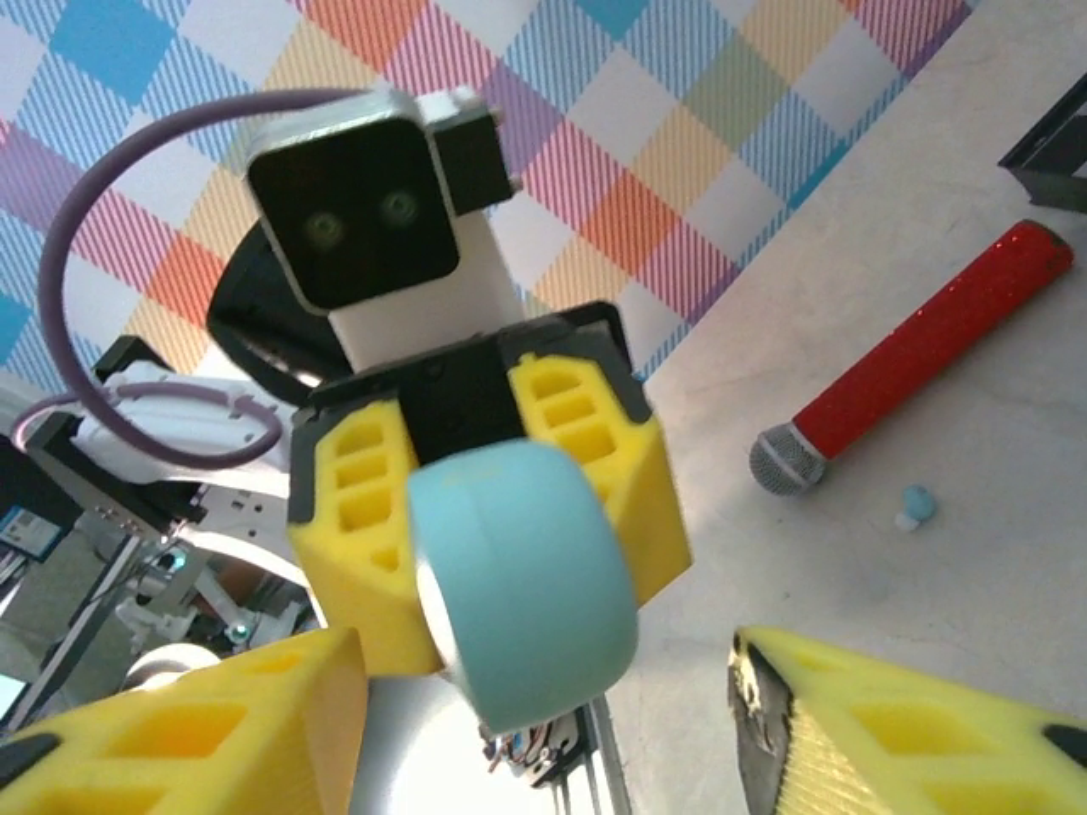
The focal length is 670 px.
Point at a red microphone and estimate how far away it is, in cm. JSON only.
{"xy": [919, 355], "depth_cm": 42.6}
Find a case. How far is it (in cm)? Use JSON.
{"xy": [518, 588], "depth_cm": 9.4}
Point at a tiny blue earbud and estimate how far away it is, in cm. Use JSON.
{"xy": [919, 506], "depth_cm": 38.6}
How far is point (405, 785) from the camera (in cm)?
72.7
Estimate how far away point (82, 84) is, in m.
0.658
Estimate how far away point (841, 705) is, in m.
0.067
